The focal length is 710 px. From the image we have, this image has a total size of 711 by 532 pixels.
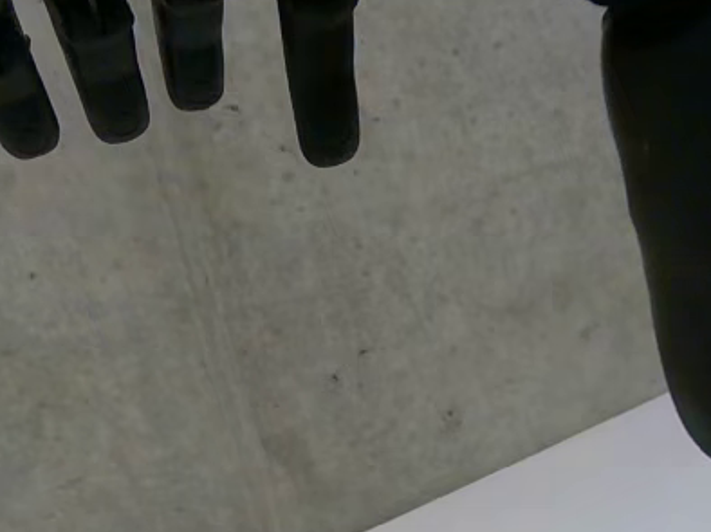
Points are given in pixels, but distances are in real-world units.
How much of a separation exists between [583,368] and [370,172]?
336 mm

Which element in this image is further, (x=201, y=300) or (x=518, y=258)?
(x=518, y=258)

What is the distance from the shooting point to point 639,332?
857 millimetres

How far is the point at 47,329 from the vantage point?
0.578 m

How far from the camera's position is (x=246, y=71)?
68.5cm

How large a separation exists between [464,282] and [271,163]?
0.785ft

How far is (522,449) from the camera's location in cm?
76.1

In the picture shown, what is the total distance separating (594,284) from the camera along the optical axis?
2.740ft

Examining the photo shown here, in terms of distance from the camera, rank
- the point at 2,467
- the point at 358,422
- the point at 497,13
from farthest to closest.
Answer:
1. the point at 497,13
2. the point at 358,422
3. the point at 2,467

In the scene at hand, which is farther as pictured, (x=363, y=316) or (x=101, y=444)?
(x=363, y=316)

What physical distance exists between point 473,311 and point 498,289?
41 mm

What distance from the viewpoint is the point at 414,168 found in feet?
2.458

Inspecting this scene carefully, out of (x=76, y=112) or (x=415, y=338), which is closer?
(x=76, y=112)

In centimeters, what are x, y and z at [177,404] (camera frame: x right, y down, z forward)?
(-15.8, 12.3, 61.4)

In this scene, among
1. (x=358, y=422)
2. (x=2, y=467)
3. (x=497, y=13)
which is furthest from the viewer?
(x=497, y=13)

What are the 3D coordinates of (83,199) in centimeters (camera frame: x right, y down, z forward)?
(-23.3, -5.7, 60.5)

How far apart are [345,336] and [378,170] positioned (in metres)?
0.173

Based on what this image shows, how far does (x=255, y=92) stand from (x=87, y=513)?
1.344 ft

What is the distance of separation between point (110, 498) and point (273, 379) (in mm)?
177

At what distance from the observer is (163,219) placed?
63.1 centimetres

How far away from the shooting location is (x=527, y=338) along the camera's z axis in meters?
0.785

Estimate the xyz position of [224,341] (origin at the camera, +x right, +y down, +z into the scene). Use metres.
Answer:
(-0.120, 0.070, 0.640)

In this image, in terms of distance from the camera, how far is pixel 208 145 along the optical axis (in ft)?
2.162
